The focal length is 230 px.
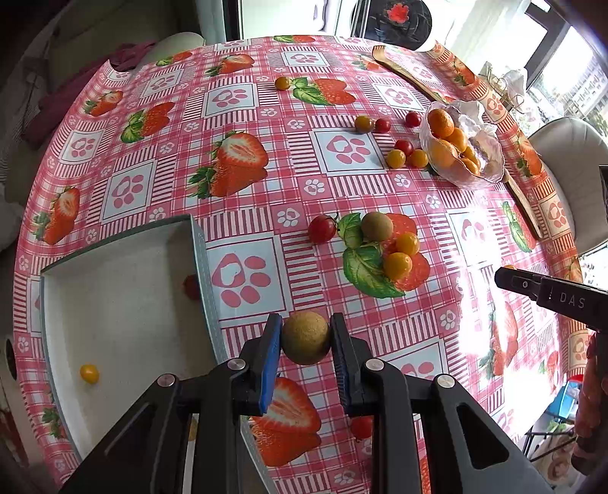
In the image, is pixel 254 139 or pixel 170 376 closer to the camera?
pixel 170 376

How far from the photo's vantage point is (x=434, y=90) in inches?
12.23

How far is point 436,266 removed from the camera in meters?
0.202

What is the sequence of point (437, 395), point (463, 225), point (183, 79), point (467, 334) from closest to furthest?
point (437, 395)
point (467, 334)
point (463, 225)
point (183, 79)

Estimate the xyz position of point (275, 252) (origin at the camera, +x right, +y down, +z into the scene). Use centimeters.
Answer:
(-2.6, -0.6, 19.3)

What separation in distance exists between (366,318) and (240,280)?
0.350ft

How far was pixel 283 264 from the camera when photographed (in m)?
0.191

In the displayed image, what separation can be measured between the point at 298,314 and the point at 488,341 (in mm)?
219

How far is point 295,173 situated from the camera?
0.713 ft

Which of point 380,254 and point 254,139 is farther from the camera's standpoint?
point 254,139

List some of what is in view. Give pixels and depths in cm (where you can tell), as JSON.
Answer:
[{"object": "pink strawberry tablecloth", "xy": [265, 160], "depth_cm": 22.0}, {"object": "yellow tomato", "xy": [89, 374]}, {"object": "white tray", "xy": [113, 304], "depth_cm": 16.0}]

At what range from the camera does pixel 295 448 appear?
0.146 meters

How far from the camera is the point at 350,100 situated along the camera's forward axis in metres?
0.264

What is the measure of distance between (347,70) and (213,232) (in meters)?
0.347

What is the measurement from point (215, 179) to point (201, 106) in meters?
0.139

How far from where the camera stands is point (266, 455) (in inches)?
5.57

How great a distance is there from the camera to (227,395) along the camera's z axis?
0.062 meters

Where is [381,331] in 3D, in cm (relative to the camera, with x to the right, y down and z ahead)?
(6.2, 6.0, 18.1)
